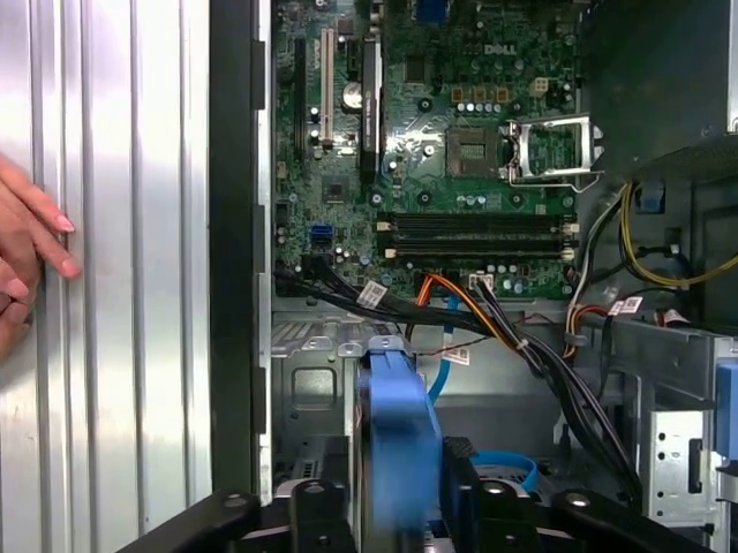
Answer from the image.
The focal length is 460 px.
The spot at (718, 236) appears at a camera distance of 0.36 metres.
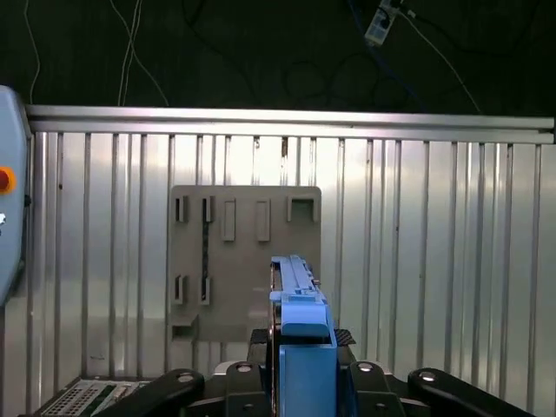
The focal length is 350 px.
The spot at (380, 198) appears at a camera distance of 0.49 metres.
